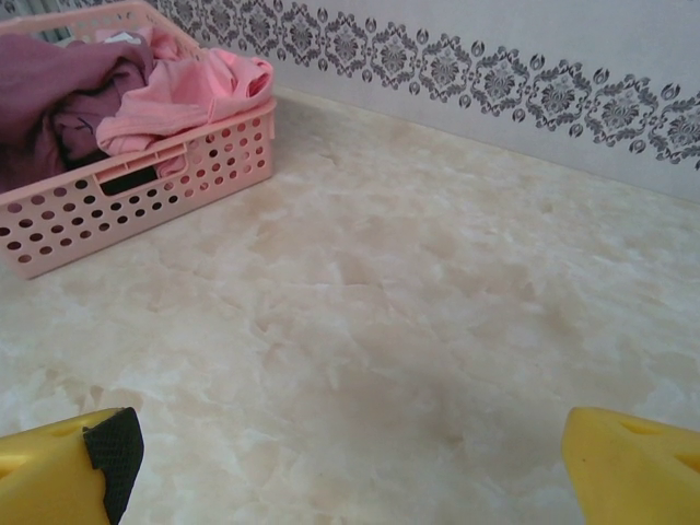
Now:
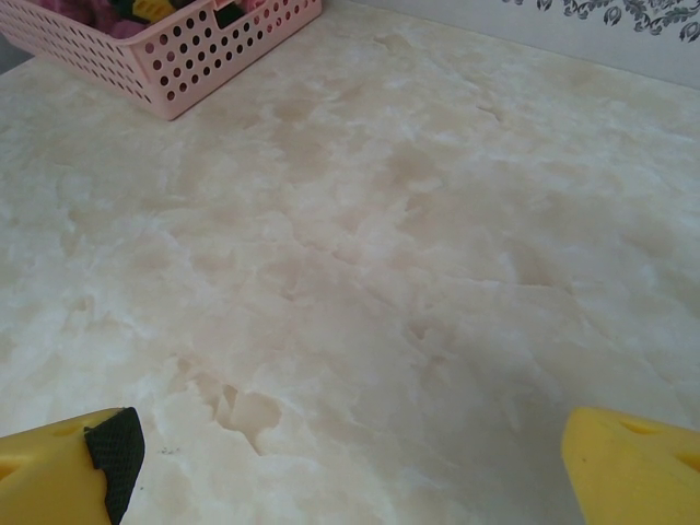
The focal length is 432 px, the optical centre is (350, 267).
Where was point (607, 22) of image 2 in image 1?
[412, 92]
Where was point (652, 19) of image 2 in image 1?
[439, 91]
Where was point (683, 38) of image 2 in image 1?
[461, 105]
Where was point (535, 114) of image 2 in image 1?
[363, 159]
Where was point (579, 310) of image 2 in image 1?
[387, 299]
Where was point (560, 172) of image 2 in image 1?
[379, 201]
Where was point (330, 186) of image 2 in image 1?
[194, 219]
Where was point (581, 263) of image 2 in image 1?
[390, 266]
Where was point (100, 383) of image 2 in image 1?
out of view
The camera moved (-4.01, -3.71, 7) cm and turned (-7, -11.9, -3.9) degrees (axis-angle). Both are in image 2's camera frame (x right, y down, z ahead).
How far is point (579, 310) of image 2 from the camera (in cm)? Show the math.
In image 1: (387, 299)
Lens distortion: small
Corrected for the turn = (387, 299) rotated by (7, 11.9, 3.9) degrees = (480, 252)
Parallax in x = 480 - 579 = -99 px
Pixels from centre = 480 - 350 = 130 px
Depth = (focal length * move right - pixels from centre * move ahead) / parallax = (432 * (-4.01) - 130 * 7) / (-99) = (-1732.32 - 910) / (-99) = -2642.32 / (-99) = 26.7 cm
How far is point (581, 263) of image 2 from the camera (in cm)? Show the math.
In image 1: (390, 266)
Lens distortion: small
Corrected for the turn = (390, 266) rotated by (7, 11.9, 3.9) degrees = (486, 218)
Parallax in x = 486 - 581 = -95 px
Pixels from centre = 486 - 350 = 136 px
Depth = (focal length * move right - pixels from centre * move ahead) / parallax = (432 * (-4.01) - 136 * 7) / (-95) = (-1732.32 - 952) / (-95) = -2684.32 / (-95) = 28.3 cm
